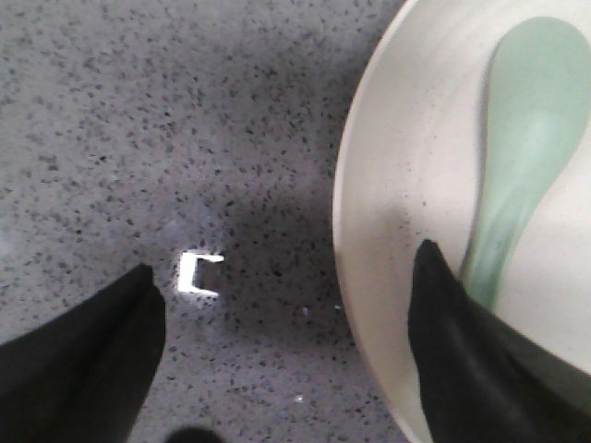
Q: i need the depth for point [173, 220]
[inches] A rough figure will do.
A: around 7 inches
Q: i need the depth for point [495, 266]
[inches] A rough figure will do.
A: around 7 inches
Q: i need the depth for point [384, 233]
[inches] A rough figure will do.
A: around 7 inches
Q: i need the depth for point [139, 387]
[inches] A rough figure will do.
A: around 4 inches
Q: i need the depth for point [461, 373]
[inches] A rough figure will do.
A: around 3 inches
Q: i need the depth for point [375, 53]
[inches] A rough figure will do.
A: around 6 inches
